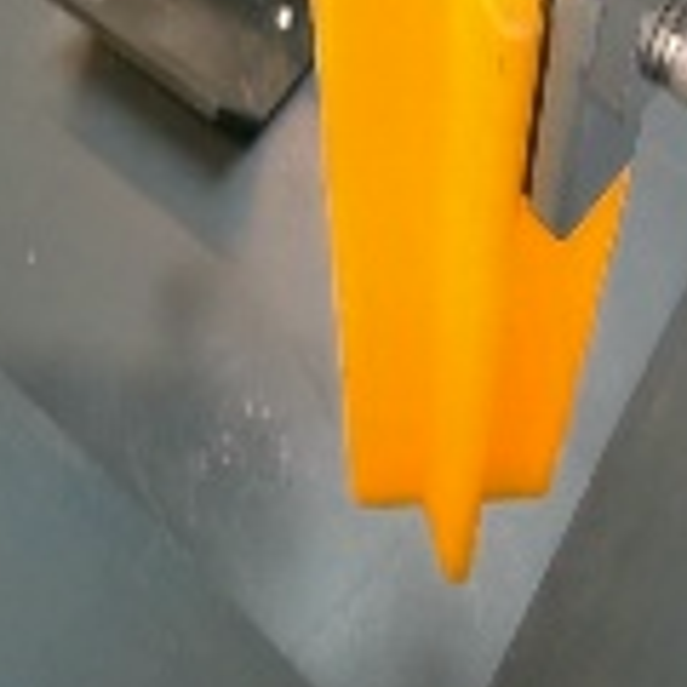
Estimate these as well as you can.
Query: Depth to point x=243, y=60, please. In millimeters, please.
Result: That's 462 mm.
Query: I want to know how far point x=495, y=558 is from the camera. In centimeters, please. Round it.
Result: Its depth is about 35 cm.
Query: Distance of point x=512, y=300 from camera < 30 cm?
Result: yes
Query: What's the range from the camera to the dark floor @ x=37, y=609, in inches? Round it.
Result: The depth is 12 in.
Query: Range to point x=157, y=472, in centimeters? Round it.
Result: 38 cm, roughly.
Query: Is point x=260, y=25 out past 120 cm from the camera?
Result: no
